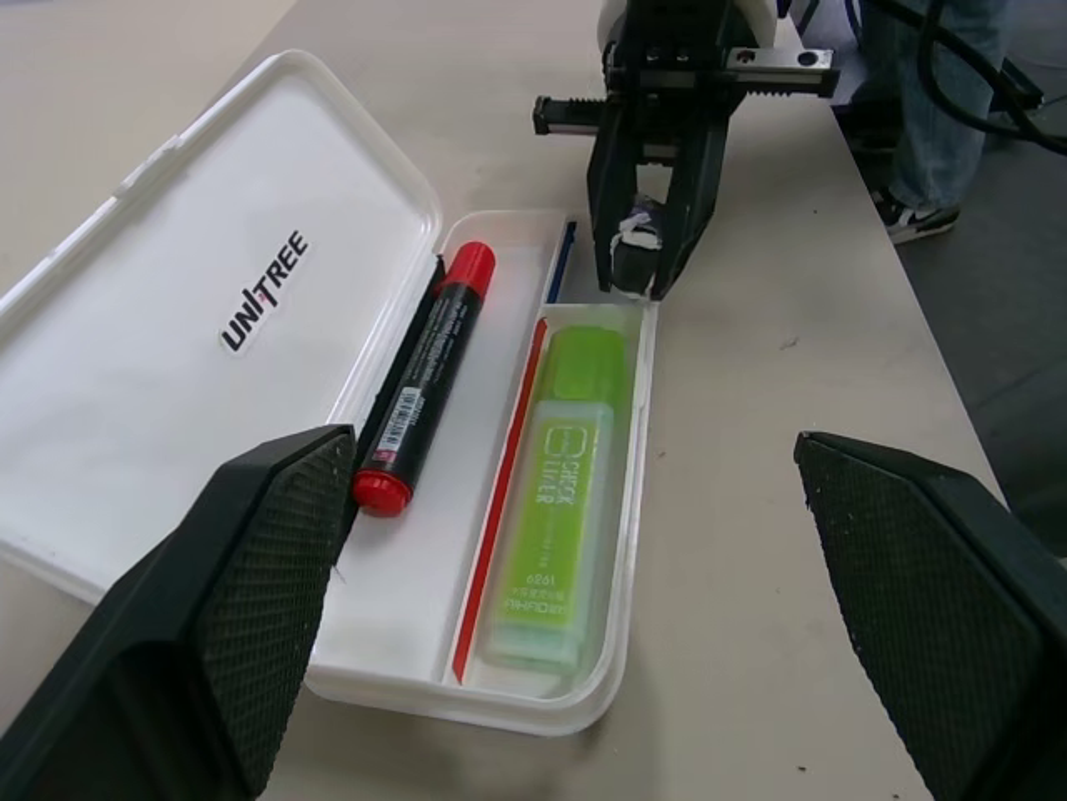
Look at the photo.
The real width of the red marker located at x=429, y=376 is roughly 1.6 centimetres.
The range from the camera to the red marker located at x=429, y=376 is 21.8 centimetres.
